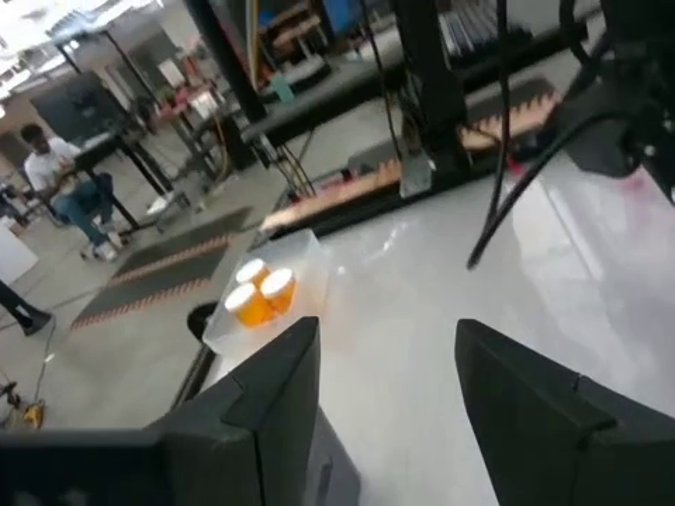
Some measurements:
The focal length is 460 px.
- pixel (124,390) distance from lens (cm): 243
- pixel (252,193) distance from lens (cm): 394
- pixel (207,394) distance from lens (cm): 7
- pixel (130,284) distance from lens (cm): 365
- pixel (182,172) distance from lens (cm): 486
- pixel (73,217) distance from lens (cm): 409
